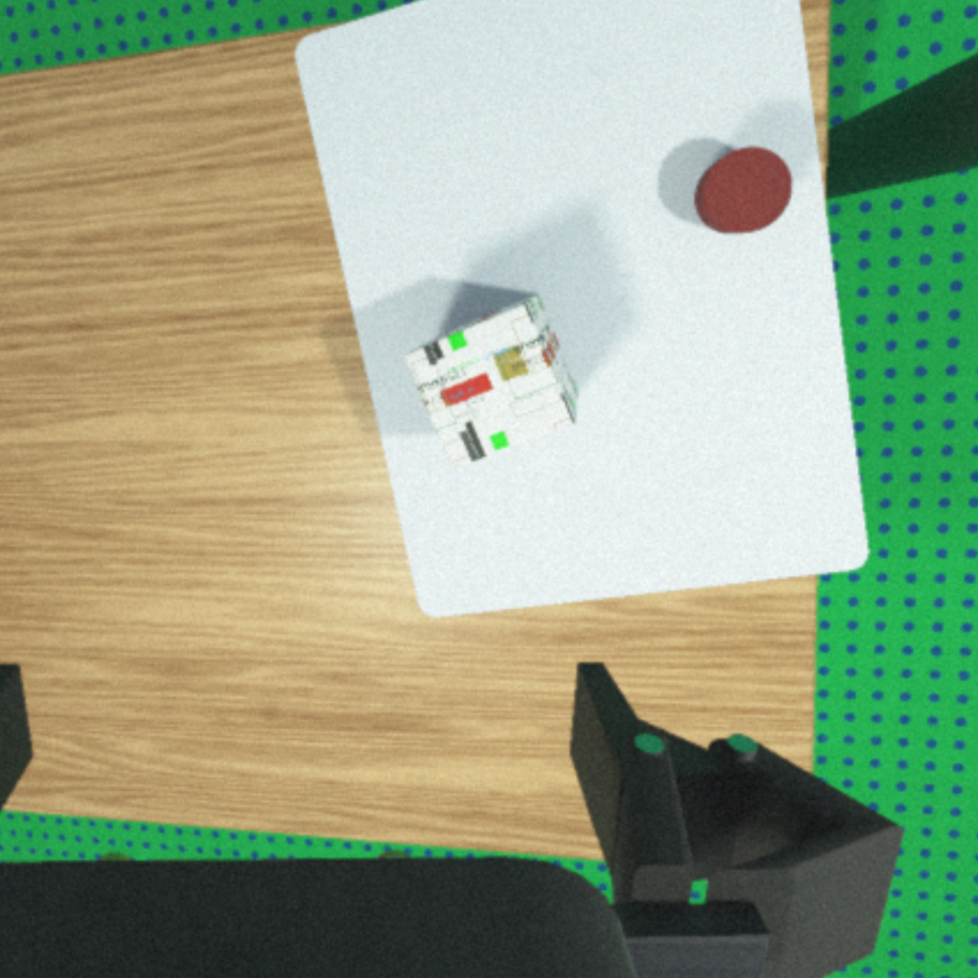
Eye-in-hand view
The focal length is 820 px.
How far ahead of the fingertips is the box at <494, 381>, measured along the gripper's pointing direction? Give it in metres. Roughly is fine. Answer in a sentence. In the pointing direction, the distance still to close between the jaws and the box at <494, 381> is 0.28 m.
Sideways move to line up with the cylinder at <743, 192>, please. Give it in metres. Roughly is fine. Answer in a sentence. The lateral move that lines the hand up with the cylinder at <743, 192> is 0.21 m right.
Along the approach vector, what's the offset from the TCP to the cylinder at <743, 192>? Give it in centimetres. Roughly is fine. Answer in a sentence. The approach depth from the fingertips to the cylinder at <743, 192> is about 31 cm.
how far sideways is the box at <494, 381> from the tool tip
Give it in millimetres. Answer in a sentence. Relative to the jaws, the side-to-side position of the box at <494, 381> is 73 mm right.
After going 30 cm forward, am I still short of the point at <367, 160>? yes
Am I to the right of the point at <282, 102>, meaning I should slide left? yes
